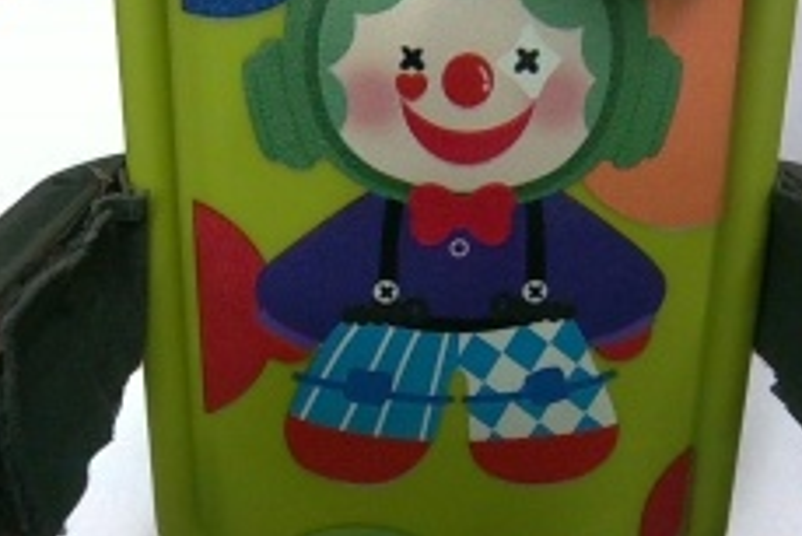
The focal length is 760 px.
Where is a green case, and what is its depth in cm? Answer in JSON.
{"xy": [453, 120], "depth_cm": 7.8}
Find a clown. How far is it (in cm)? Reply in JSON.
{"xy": [471, 75], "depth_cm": 7.7}
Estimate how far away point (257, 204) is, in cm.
7.9
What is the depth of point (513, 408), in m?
0.083
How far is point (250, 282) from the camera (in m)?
0.081
